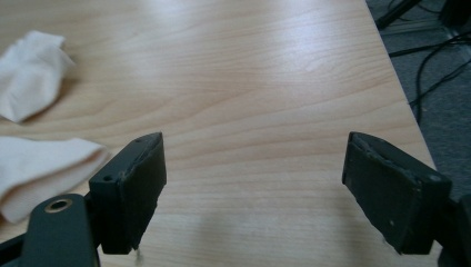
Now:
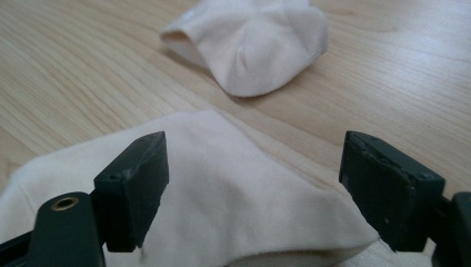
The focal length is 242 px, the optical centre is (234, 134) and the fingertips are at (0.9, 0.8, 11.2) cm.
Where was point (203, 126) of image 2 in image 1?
out of view
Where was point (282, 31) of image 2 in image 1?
[41, 67]
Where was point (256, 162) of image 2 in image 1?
[37, 152]
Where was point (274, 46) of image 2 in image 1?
[37, 78]
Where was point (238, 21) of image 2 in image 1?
[9, 75]
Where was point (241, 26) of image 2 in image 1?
[13, 77]
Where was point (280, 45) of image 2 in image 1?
[42, 76]
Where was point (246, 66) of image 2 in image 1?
[16, 98]
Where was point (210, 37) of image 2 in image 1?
out of view
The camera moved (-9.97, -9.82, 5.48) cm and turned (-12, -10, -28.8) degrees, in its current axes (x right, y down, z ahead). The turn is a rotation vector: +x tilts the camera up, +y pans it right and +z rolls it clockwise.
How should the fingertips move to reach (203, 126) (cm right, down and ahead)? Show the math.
Match in image 1: out of view, so can't triangulate
Estimated depth: about 13.9 cm
Right of the camera = (x - centre x) * depth / focal length = (203 - 234) * 13.9 / 242 = -1.8 cm
Down from the camera = (y - centre y) * depth / focal length = (126 - 134) * 13.9 / 242 = -0.5 cm
Offset = (right, down, depth) - fingertips = (-1.8, -0.5, 13.9) - (0.9, 0.8, 11.2) = (-2.7, -1.3, 2.7) cm
Between the fingers? no
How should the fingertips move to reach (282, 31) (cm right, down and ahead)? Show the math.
Match in image 1: (41, 67)
Lens distortion: small
With the camera's turn undone = (41, 67) rotated by (12, 10, 28.8) degrees = (150, -59)
Shift in x = 150 - 282 = -132 px
Pixels from centre = 150 - 234 = -84 px
Depth = (focal length * move right - pixels from centre * move ahead) / shift = (242 * (-9.97) - (-84) * 5.48) / (-132) = (-2412.74 - (-460.32)) / (-132) = -1952.42 / (-132) = 14.8 cm
Right of the camera = (x - centre x) * depth / focal length = (282 - 234) * 14.8 / 242 = 2.9 cm
Down from the camera = (y - centre y) * depth / focal length = (31 - 134) * 14.8 / 242 = -6.3 cm
Offset = (right, down, depth) - fingertips = (2.9, -6.3, 14.8) - (0.9, 0.8, 11.2) = (2.0, -7.1, 3.6) cm
Between the fingers? no
